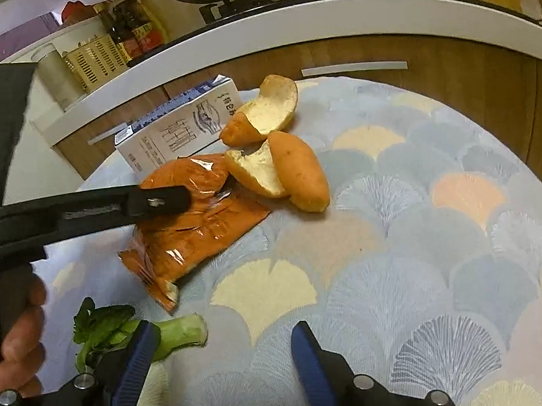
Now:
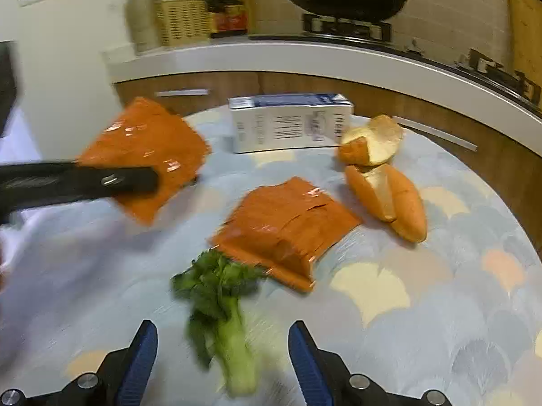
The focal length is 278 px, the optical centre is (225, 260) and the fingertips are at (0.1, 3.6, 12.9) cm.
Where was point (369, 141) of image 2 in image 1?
[254, 112]
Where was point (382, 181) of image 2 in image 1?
[268, 152]
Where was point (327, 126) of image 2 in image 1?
[218, 113]
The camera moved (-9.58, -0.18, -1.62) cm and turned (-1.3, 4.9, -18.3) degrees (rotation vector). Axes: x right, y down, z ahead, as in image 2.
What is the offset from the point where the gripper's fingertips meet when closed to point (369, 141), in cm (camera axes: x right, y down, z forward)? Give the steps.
In image 1: (254, 112)
Lens distortion: too large to triangulate
Depth ≈ 25.0 cm
Right of the camera ≈ 15.5 cm
Down from the camera ≈ -12.8 cm
From the fingertips = (right, down, depth) - fingertips = (15.5, -12.8, 25.0) - (0.1, 3.6, 12.9) = (15.4, -16.4, 12.1) cm
Is that point where the fingertips would close? no
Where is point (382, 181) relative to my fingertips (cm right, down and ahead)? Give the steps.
In image 1: (268, 152)
Lens distortion: too large to triangulate
Depth ≈ 19.4 cm
Right of the camera ≈ 12.8 cm
Down from the camera ≈ -6.5 cm
From the fingertips = (right, down, depth) - fingertips = (12.8, -6.5, 19.4) - (0.1, 3.6, 12.9) = (12.7, -10.1, 6.5) cm
Is that point where the fingertips would close? no
